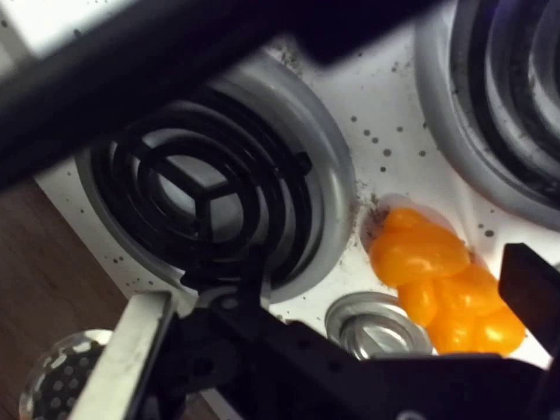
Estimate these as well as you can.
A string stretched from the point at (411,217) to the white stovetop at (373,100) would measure 4.8 centimeters.
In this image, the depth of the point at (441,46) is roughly 12.8 centimeters.
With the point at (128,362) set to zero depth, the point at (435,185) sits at 7.1 centimeters.
